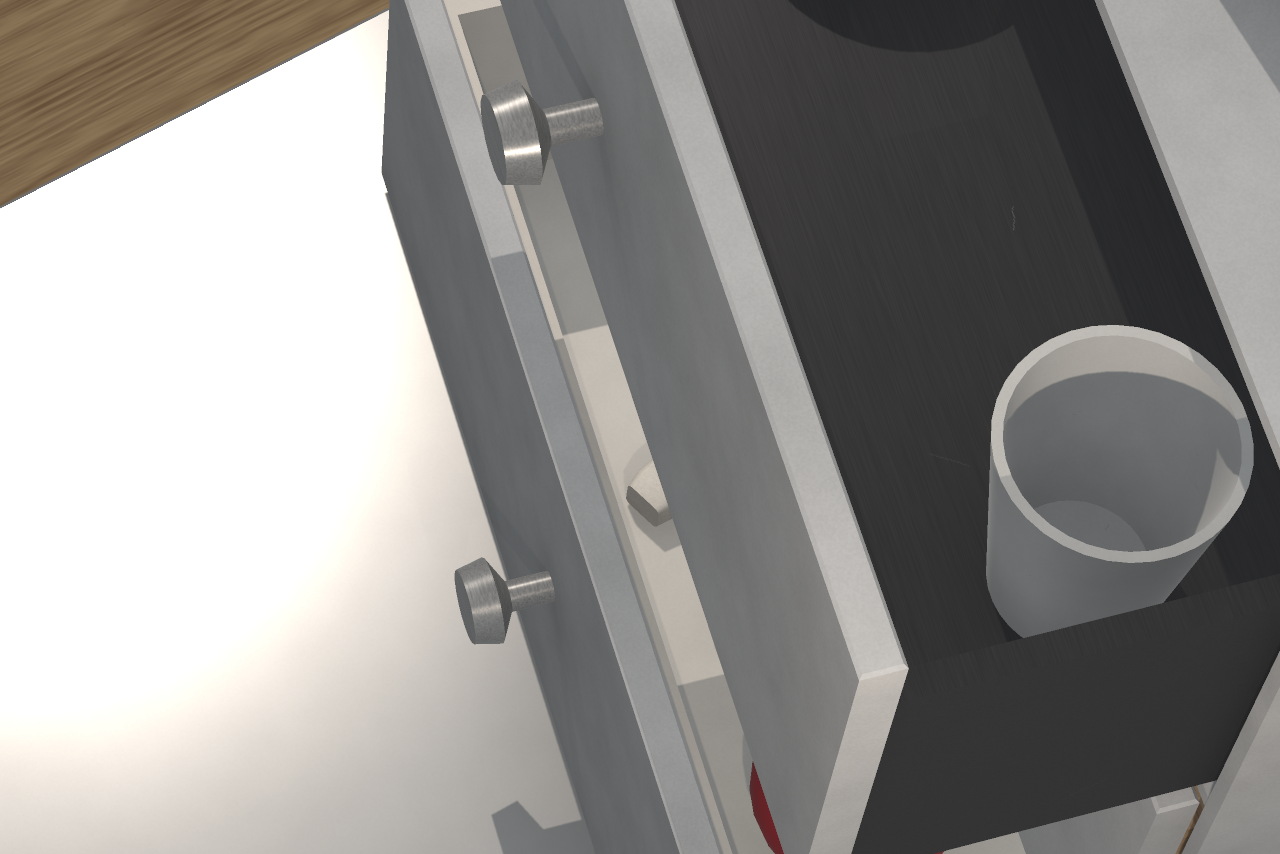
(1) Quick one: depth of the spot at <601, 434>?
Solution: That's 1.58 m.
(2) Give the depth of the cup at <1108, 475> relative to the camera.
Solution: Depth: 1.23 m.
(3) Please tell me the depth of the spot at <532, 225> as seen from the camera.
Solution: 1.61 m, roughly.
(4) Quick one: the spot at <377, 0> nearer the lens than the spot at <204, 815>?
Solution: no
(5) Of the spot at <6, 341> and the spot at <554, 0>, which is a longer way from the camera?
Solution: I'd go with the spot at <6, 341>.
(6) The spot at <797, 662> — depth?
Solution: 1.13 m.
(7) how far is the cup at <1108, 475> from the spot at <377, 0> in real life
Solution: I get 1.48 m.
